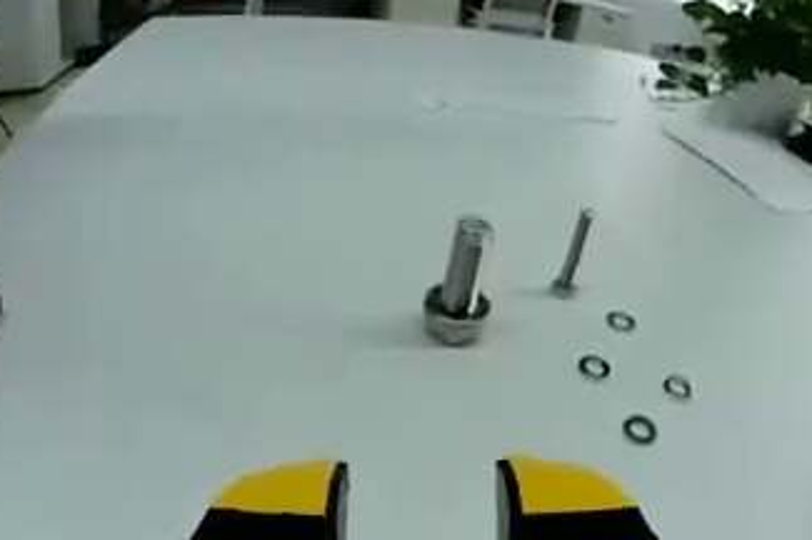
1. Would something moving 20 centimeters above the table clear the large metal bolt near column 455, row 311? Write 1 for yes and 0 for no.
1
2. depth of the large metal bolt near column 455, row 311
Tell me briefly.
28.3 centimeters from the camera.
